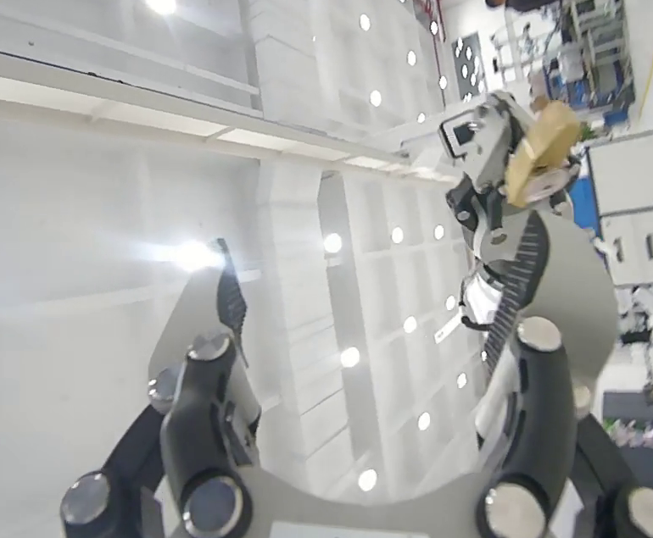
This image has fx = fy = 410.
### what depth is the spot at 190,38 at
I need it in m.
about 3.64 m

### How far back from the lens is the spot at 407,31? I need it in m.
about 5.18 m

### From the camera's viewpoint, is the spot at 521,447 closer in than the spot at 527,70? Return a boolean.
true

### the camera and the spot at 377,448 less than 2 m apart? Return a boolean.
false

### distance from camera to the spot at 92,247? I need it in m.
about 3.50 m

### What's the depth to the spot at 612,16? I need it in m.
about 3.94 m

